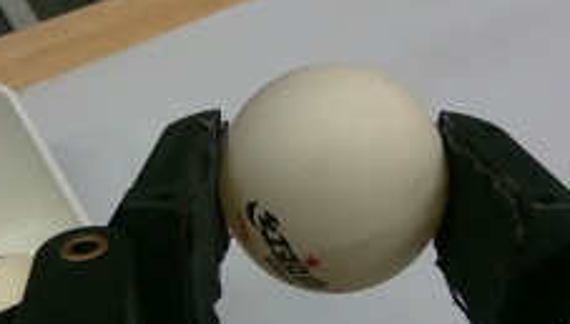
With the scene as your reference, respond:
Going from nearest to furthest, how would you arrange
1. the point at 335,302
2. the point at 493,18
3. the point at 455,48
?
the point at 335,302 → the point at 455,48 → the point at 493,18

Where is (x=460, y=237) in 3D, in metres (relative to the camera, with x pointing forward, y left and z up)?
(0.091, -0.029, -0.012)

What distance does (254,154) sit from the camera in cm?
8.9

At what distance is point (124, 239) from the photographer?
73 millimetres

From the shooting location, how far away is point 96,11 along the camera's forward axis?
451 mm

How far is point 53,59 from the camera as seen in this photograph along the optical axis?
1.348ft

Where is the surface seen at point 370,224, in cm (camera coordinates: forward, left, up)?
(8.7, -1.4, -1.0)

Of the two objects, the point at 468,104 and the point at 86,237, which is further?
the point at 468,104

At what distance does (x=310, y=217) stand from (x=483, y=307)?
2.9 cm

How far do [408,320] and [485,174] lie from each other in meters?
0.20

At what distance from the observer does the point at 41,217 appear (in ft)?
0.91

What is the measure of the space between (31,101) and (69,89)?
2.5 cm

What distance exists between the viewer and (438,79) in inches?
14.89

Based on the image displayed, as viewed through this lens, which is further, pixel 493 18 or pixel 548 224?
pixel 493 18

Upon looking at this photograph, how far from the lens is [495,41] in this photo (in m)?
0.41

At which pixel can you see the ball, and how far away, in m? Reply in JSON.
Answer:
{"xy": [337, 177], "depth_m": 0.084}

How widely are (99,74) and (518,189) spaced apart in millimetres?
341

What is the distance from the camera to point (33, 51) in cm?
41.6
